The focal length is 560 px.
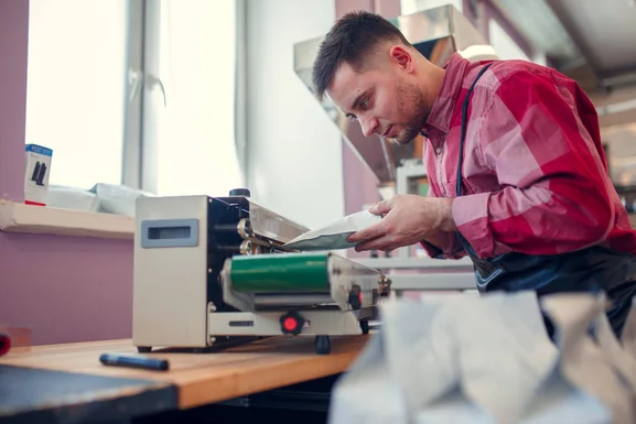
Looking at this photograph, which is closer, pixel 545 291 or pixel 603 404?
pixel 603 404

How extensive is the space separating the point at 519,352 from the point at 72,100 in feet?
5.06

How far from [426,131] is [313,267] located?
0.66 metres

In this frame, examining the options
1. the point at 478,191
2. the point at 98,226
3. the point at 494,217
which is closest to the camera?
the point at 494,217

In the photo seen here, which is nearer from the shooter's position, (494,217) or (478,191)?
(494,217)

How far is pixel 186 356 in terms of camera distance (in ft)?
2.73

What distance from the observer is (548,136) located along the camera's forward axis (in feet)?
3.03

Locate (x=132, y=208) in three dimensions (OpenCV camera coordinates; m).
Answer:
(-0.50, -0.01, 1.51)

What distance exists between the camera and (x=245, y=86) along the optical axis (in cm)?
251

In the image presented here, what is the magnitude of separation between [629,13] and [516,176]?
329cm

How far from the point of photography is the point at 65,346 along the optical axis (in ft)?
3.58

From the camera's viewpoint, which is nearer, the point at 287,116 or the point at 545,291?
the point at 545,291

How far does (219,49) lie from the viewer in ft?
7.78

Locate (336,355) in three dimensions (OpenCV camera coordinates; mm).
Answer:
(28, 213, 834)

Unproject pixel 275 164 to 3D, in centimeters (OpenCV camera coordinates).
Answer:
(-19, -20, 243)

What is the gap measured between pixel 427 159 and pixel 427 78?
0.79 feet

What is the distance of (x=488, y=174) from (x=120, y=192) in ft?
3.17

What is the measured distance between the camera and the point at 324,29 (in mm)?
2346

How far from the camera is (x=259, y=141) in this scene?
2474 millimetres

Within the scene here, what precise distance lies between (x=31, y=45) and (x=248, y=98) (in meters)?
1.09

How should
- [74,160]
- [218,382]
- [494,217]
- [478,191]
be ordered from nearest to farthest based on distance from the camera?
[218,382]
[494,217]
[478,191]
[74,160]

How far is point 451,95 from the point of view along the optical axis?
1.18 metres

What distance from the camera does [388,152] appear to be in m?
2.02
